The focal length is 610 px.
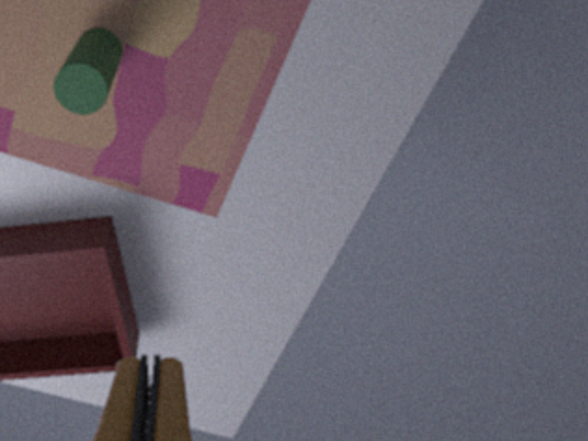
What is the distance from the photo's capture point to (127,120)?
46.6 centimetres

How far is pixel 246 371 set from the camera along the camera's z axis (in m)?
0.628

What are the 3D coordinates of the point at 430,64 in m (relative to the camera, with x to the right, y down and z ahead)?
(0.098, -0.116, 0.476)

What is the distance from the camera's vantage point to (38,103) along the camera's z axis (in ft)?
1.471

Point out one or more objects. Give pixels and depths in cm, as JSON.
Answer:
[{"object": "tray", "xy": [0, 302], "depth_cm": 54.3}, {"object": "cylinder", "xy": [88, 71], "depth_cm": 36.0}]

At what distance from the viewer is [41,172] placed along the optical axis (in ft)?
1.576

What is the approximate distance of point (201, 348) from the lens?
1.987 feet

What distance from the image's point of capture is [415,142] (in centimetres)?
142.2

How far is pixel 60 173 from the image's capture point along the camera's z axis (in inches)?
19.03

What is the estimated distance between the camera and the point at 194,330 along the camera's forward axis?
59.1 cm

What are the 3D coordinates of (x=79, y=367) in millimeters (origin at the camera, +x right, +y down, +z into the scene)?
(-196, 135, 540)
